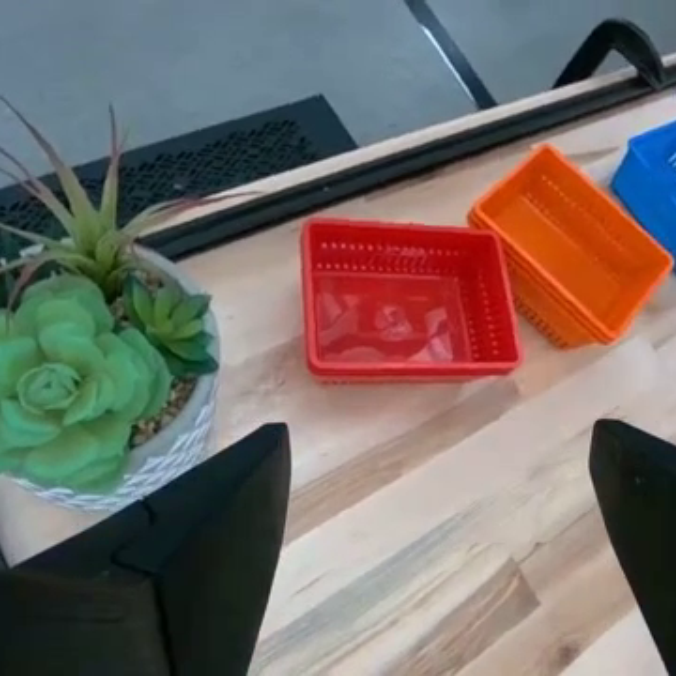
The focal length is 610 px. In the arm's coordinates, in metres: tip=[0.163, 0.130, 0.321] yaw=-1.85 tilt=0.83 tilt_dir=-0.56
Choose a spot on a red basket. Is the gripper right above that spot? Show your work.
Red basket: pixel (410, 320)
Spot straight below the gripper: (254, 579)
Offset right in the image ≈ 0.105 m
Offset up in the image ≈ 0.199 m
Image right, in the arm's axes = (cos(yaw), sin(yaw)) = (cos(-1.85), sin(-1.85)) = (-0.276, -0.961)
Image up, in the arm's axes = (-sin(yaw), cos(yaw)) = (0.961, -0.276)
Move = offset right × image right + offset up × image up = 0.105 × (-0.276, -0.961) + 0.199 × (0.961, -0.276) = (0.162, -0.156) m
Goal = tip + move = (0.163, 0.130) + (0.162, -0.156) = (0.325, -0.026) m
Distance to move = √(0.162² + (-0.156)²) = 0.225 m
Lined up (within 0.02 m)? 0.225 ≥ 0.02, so no
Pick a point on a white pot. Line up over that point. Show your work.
White pot: pixel (173, 451)
Spot straight below the gripper: (254, 579)
Offset right in the image ≈ -0.056 m
Offset up in the image ≈ 0.054 m
Image right, in the arm's axes = (cos(yaw), sin(yaw)) = (cos(-1.85), sin(-1.85)) = (-0.276, -0.961)
Image up, in the arm's axes = (-sin(yaw), cos(yaw)) = (0.961, -0.276)
Move = offset right × image right + offset up × image up = -0.056 × (-0.276, -0.961) + 0.054 × (0.961, -0.276) = (0.067, 0.039) m
Goal = tip + move = (0.163, 0.130) + (0.067, 0.039) = (0.230, 0.169) m
Distance to move = √(0.067² + 0.039²) = 0.078 m
Lined up already (within 0.02 m)? 0.078 ≥ 0.02, so no
